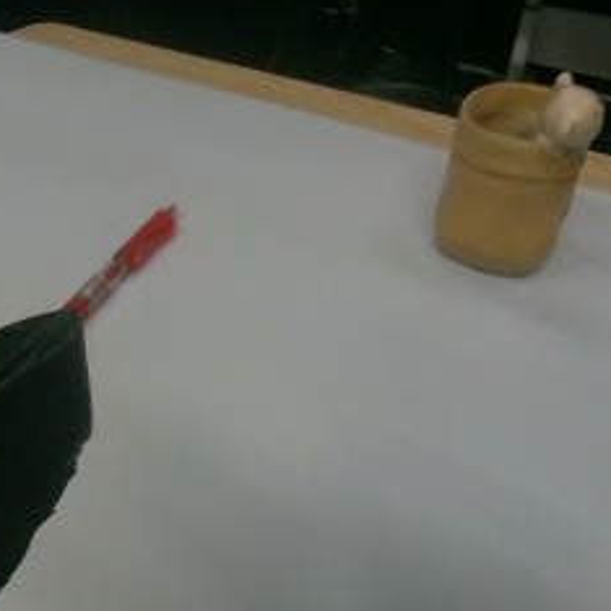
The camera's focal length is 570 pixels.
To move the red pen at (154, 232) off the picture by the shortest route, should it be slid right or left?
left
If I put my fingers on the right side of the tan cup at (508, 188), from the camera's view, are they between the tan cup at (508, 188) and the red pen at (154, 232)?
no
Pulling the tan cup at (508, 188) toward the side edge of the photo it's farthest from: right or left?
left
